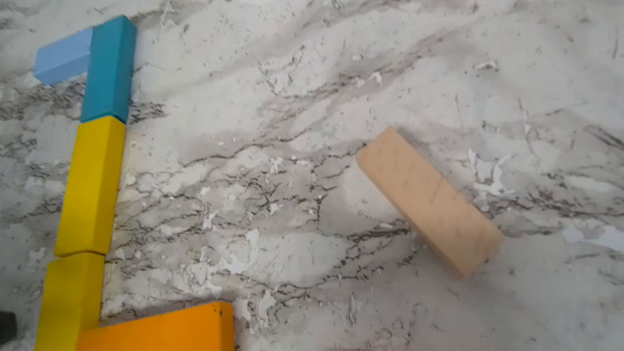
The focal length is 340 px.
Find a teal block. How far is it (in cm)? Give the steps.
Location: (113, 40)
Edge pixels: (88, 67), (132, 72)
Size in pixels = sqrt((132 - 88)**2 + (72 - 67)**2) = 44 px
Real size ~ 3.3 cm
Distance = focal length * real size / size in pixels = 340 * 3.3 / 44 = 25.5 cm
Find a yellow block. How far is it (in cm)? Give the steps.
Location: (85, 215)
Edge pixels: (81, 251), (105, 116)
Size in pixels = sqrt((105 - 81)**2 + (251 - 116)**2) = 137 px
Real size ~ 9.0 cm
Distance = focal length * real size / size in pixels = 340 * 9.0 / 137 = 22.3 cm
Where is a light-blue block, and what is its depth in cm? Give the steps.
Location: (65, 57)
Edge pixels: (58, 40), (74, 76)
Size in pixels = sqrt((74 - 58)**2 + (76 - 40)**2) = 39 px
Real size ~ 3.2 cm
Distance = focal length * real size / size in pixels = 340 * 3.2 / 39 = 27.9 cm
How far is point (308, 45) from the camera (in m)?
0.235
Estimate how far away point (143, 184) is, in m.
0.234
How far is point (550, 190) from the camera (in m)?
0.163
